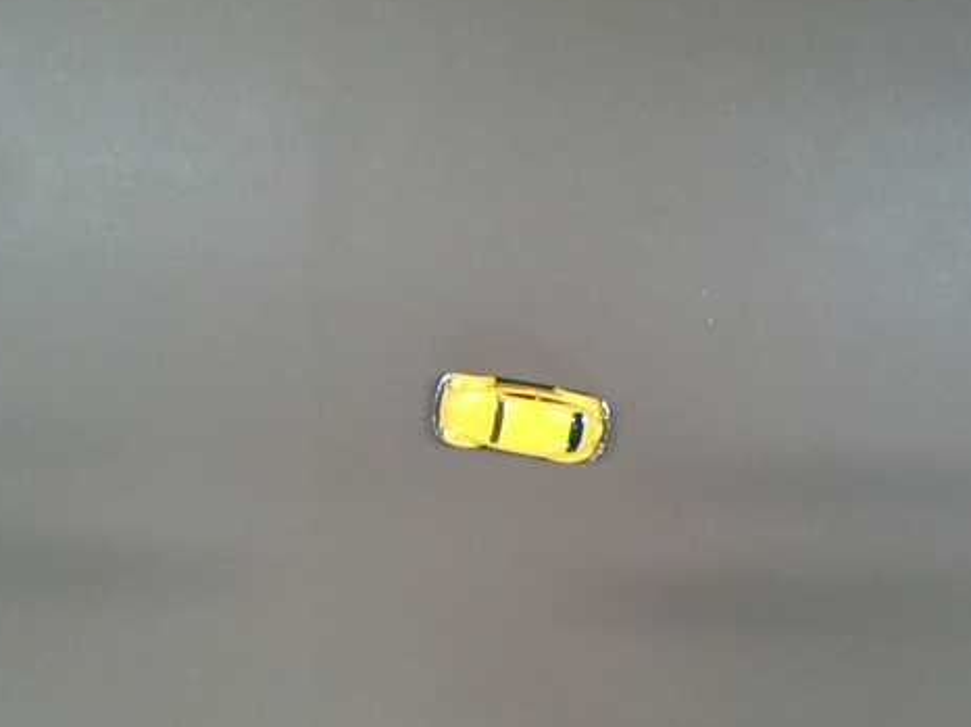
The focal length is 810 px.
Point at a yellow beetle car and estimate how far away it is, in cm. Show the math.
Pixel: (482, 411)
Edge pixels: (434, 405), (609, 432)
Size in the image = √((609 - 434)² + (432 - 405)²) = 177 px
Actual size ≈ 11.3 cm
Distance = focal length · actual size / size in the image = 810 · 11.3 / 177 = 51.7 cm
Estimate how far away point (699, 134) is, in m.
0.49
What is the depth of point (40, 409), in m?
0.53
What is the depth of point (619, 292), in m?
0.52
